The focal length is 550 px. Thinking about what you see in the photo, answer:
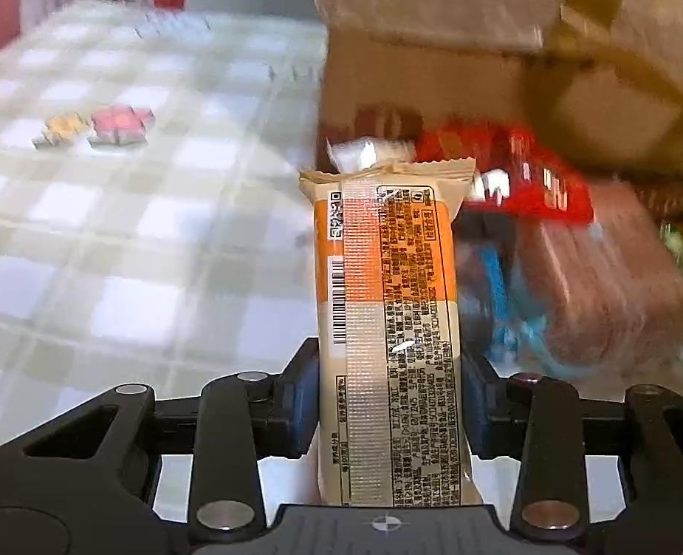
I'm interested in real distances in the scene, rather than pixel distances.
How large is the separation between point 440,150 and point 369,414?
15.4 centimetres

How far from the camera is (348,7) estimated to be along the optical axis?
229mm

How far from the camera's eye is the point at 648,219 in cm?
23.7

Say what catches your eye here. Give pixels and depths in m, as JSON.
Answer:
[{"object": "cardboard box", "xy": [554, 18], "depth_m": 0.221}]

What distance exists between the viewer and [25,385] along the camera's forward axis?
191 mm

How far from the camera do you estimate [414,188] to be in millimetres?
143

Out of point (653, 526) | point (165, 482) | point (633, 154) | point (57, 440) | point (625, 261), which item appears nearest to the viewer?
point (653, 526)

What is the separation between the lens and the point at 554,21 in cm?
22.1

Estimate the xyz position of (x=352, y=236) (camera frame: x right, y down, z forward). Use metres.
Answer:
(0.003, -0.010, 0.140)

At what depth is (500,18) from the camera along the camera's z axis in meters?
0.224

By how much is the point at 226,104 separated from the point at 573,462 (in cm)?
33.7

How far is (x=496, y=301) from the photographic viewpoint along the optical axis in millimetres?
207

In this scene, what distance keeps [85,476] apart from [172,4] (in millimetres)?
849

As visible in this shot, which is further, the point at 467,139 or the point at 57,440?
the point at 467,139

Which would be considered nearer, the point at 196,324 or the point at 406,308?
the point at 406,308

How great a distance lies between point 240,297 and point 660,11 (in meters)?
0.238

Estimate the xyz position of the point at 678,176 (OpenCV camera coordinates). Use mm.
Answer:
(197, -55, 278)

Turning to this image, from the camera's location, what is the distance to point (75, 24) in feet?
1.490
